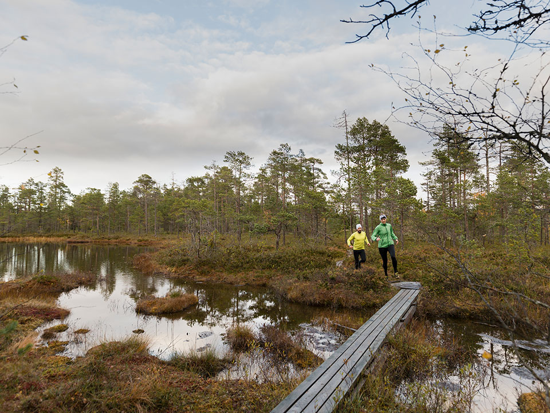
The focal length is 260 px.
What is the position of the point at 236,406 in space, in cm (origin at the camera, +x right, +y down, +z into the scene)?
(-63, 332, 429)

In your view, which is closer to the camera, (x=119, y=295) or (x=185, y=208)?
(x=119, y=295)

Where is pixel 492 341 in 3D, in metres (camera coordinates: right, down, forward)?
(6.19, 3.83, 7.33)

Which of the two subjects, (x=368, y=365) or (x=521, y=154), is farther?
(x=368, y=365)

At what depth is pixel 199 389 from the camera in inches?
193

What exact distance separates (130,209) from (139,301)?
55907 millimetres

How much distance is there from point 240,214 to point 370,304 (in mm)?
15762

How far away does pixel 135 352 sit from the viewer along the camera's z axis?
6191 mm

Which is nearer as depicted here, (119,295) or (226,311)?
(226,311)

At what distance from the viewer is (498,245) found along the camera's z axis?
2162cm

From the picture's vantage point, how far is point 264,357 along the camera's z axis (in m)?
6.55

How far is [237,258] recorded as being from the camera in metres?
18.0

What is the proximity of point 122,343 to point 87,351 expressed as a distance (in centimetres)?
76

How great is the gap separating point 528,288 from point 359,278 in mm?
5639

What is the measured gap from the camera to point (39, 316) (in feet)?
30.5

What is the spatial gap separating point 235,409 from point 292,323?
5.29 meters

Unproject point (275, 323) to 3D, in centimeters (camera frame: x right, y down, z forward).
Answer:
(3, 418, 926)

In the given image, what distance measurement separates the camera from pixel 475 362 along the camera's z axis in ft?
19.5

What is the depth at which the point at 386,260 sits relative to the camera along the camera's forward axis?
1030cm

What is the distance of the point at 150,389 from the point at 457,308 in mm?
9514

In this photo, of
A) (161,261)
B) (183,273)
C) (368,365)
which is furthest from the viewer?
(161,261)

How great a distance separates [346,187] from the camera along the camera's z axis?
2234 cm

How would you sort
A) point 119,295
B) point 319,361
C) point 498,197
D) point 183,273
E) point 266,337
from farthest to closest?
point 183,273
point 119,295
point 266,337
point 319,361
point 498,197
